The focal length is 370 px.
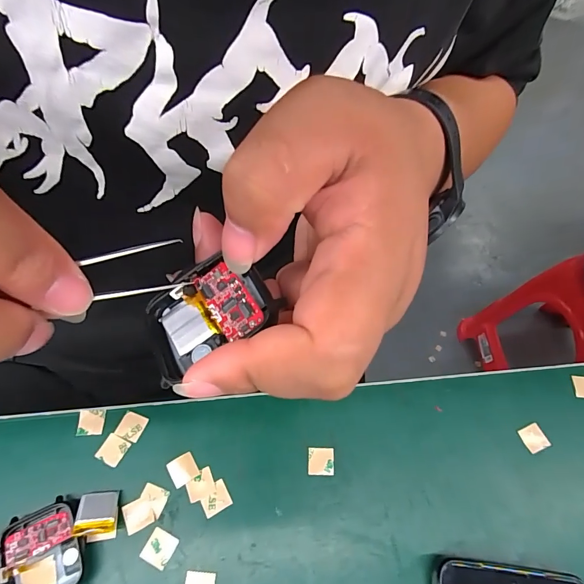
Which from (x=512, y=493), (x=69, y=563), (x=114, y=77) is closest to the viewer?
(x=114, y=77)

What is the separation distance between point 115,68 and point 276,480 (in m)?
0.218

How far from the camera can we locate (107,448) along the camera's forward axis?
0.717 feet

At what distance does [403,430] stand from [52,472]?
0.210 meters

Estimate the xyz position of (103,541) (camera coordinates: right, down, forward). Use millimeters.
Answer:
(-101, 135, 194)

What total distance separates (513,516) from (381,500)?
7.7cm

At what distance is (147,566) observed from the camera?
0.189 meters

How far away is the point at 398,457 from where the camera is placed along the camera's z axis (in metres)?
0.219

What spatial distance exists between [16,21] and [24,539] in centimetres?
23.3

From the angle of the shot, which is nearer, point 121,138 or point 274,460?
point 121,138

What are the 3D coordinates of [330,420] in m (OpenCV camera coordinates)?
(0.025, 0.083, 0.230)

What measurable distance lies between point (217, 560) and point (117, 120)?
0.734 feet

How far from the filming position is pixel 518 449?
8.70 inches

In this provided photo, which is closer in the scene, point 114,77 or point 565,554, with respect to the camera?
point 114,77

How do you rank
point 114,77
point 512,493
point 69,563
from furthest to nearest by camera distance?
point 512,493, point 69,563, point 114,77

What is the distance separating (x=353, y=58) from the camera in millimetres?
168

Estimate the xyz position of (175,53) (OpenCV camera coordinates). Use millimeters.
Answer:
(-46, -93, 152)

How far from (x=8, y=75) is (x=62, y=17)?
34 mm

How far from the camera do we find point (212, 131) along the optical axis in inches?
6.95

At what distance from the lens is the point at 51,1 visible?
13.7cm

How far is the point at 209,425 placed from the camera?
0.743 feet

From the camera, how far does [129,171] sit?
0.191 m

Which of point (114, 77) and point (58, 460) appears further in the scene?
point (58, 460)
